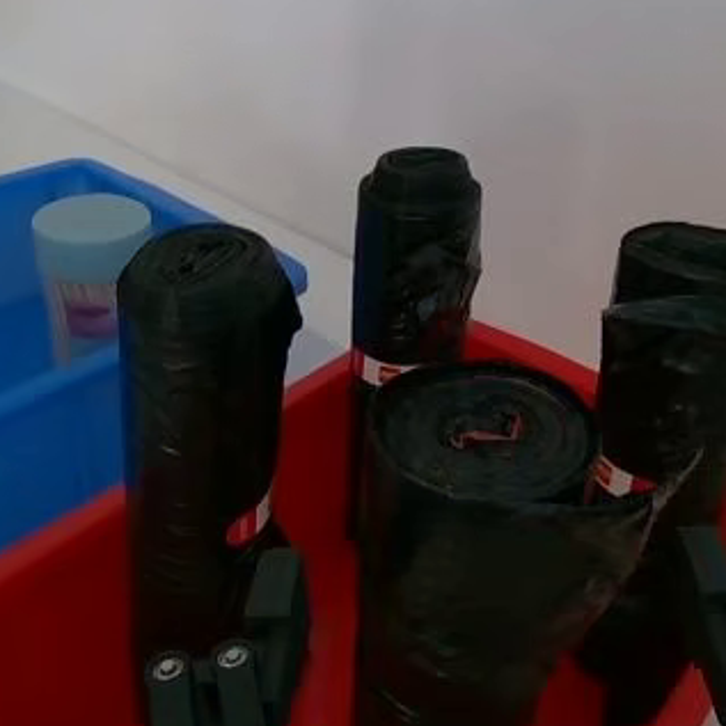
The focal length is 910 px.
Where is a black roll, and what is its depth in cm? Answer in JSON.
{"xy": [491, 564], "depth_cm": 16.1}
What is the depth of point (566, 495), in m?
0.162
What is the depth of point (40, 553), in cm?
24.8
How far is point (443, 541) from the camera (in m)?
0.161
